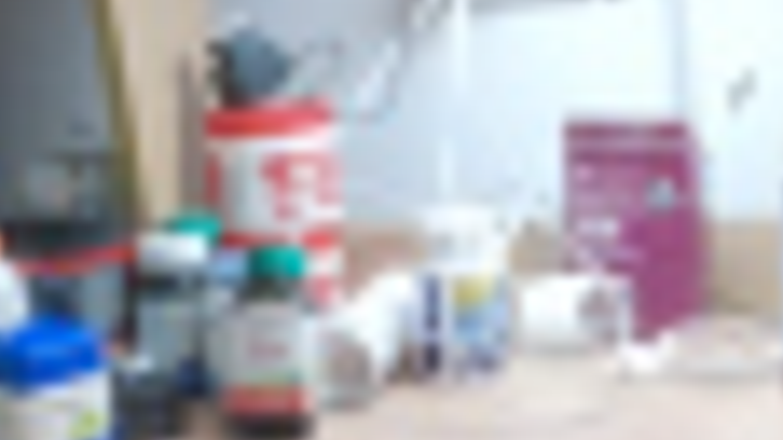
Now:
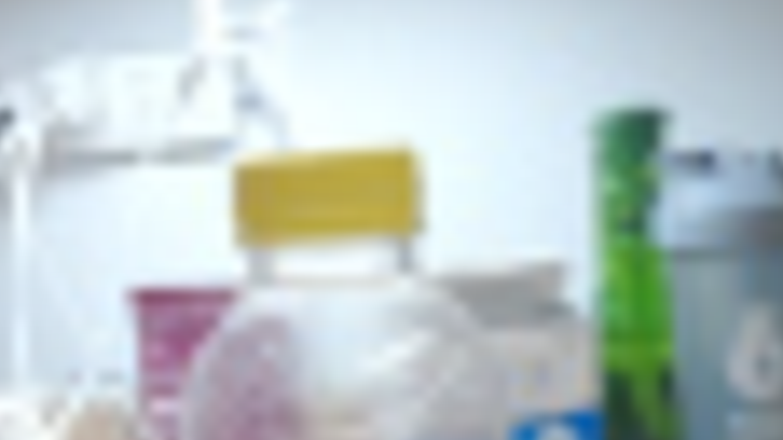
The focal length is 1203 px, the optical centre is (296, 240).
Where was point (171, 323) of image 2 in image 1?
[594, 150]
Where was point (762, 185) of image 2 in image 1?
out of view
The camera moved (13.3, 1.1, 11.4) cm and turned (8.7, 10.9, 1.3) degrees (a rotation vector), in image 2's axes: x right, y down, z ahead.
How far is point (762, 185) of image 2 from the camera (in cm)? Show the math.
In image 1: out of view, so can't triangulate
Depth ≈ 62.7 cm
